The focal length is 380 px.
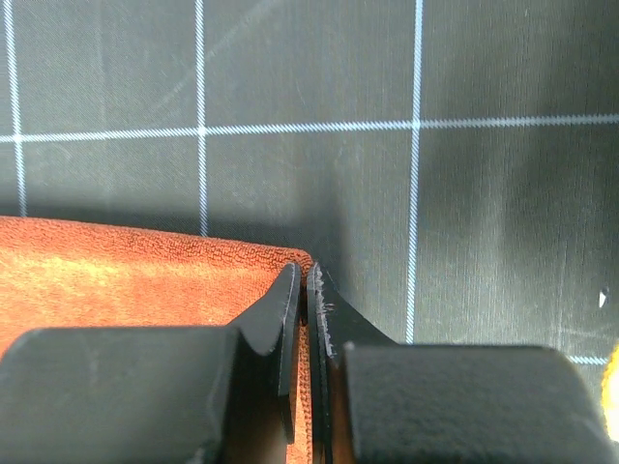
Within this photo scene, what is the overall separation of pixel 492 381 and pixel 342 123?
0.160m

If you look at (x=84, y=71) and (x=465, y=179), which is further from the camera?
(x=84, y=71)

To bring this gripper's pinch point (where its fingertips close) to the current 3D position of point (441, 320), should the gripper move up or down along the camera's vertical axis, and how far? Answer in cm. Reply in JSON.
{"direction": "down", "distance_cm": 2.4}

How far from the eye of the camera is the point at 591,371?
0.032 metres

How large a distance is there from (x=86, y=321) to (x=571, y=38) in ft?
0.862

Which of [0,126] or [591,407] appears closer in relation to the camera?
[591,407]

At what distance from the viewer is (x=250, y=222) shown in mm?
190

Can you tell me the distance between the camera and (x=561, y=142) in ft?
0.538

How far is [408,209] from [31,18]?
0.220 metres

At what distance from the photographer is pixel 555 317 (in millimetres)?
172

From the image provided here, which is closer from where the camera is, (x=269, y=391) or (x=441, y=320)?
(x=269, y=391)

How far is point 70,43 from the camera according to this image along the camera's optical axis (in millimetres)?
197

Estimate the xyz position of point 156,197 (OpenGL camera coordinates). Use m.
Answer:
(-0.081, 0.018, -0.197)

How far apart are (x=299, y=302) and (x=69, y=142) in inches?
6.50

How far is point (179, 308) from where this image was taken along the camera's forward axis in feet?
0.599

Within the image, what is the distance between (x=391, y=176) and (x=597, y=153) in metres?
0.088

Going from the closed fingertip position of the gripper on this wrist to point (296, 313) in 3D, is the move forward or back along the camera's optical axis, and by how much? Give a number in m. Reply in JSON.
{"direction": "back", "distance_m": 0.039}

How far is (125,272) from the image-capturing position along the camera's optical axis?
0.176 m

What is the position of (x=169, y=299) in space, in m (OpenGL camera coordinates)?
(-0.068, -0.032, -0.181)

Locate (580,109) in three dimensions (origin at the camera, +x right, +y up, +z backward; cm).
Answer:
(11.6, 5.3, -16.1)

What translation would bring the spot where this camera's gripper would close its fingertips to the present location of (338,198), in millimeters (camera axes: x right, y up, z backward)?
(16, 34, -33)

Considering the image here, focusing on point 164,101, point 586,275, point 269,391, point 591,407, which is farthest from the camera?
point 164,101

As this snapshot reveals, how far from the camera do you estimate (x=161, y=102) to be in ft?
0.629

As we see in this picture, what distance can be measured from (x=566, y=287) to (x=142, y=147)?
216 mm

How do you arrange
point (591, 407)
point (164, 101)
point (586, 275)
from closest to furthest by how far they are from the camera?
point (591, 407) → point (586, 275) → point (164, 101)

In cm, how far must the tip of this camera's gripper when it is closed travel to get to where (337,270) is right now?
3.9

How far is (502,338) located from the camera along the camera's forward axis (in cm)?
17.6
